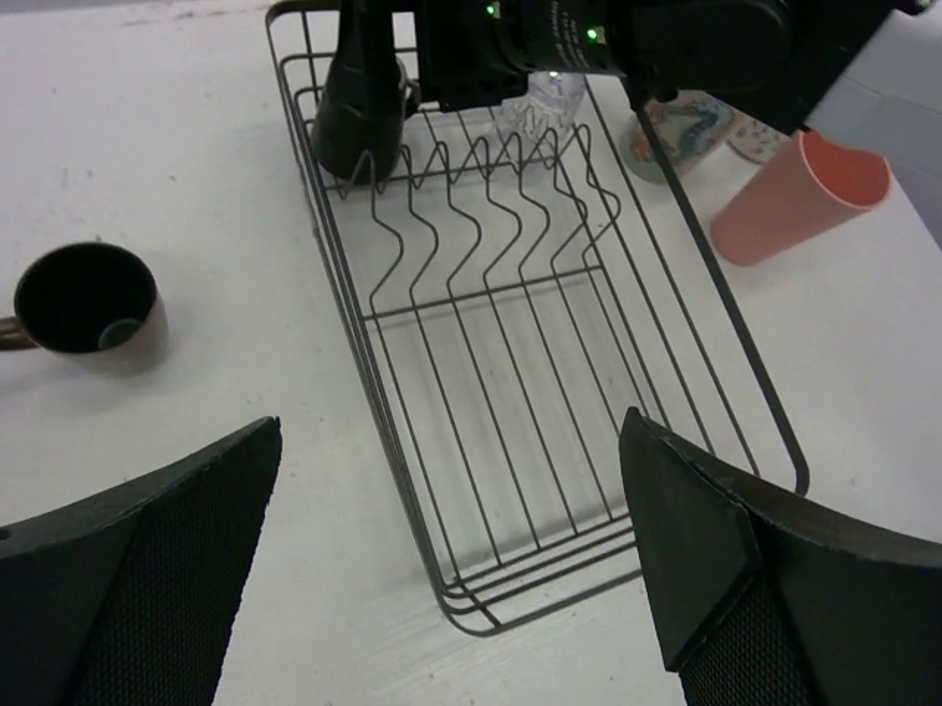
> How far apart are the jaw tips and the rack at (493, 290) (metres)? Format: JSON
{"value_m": 0.328}
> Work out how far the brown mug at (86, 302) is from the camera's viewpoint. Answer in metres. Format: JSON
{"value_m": 0.344}
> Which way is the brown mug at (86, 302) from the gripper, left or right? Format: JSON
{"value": "left"}
